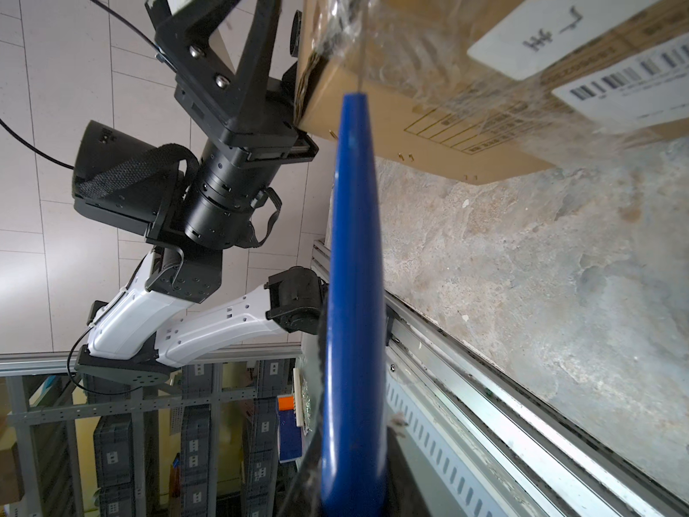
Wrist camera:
**Does point [611, 30] lie farther from the camera than point [568, 367]?
Options: No | Yes**
No

**What is the distance between the camera and point [632, 440]?
Options: 6.6 inches | 2.2 inches | 4.6 inches | 3.2 inches**
6.6 inches

**Can you measure point [568, 367] to point [623, 306]?
Options: 2.1 inches | 4.2 inches**
2.1 inches

**How far are point [611, 30] and point [495, 216] from each other?
Options: 7.4 inches | 3.7 inches**
7.4 inches

**How far away does point [495, 216] sit from the point where this was shot?
Options: 10.7 inches | 5.0 inches**
10.7 inches

**Is point [623, 306] farther from the camera than point [23, 213], or is it the other way around?
Options: point [623, 306] | point [23, 213]**
point [23, 213]

